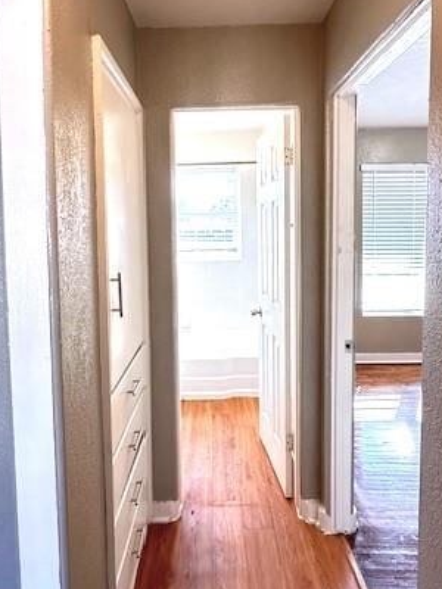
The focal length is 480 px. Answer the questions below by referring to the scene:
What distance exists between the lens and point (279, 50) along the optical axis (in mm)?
2095

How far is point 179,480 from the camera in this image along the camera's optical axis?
247cm

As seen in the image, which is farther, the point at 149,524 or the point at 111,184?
the point at 149,524

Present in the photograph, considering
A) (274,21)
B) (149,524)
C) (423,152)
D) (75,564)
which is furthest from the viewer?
(423,152)

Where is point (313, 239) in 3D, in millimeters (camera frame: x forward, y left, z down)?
(2234, -428, -265)

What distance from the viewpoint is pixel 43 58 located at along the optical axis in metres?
0.93

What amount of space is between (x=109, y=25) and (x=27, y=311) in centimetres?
109

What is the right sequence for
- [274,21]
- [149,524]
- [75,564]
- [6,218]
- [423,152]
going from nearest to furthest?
[6,218], [75,564], [274,21], [149,524], [423,152]

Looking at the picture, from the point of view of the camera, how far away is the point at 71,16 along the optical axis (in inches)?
43.9

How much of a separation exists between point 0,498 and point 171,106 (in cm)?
166

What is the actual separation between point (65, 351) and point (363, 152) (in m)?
4.19

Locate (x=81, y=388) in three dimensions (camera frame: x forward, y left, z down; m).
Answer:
(1.25, 0.36, 0.24)

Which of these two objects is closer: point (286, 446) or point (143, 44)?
point (143, 44)

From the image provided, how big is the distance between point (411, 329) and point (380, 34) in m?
3.94

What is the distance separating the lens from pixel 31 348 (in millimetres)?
1031

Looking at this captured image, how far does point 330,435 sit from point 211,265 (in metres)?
2.31

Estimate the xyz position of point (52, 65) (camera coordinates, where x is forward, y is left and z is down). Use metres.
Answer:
(0.98, 0.37, -0.50)

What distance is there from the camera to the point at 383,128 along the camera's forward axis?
456 cm

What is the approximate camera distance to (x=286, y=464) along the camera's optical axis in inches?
103

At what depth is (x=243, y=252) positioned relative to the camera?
426 centimetres

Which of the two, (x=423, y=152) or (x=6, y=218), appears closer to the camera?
(x=6, y=218)

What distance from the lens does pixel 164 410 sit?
239cm

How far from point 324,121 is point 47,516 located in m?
1.84
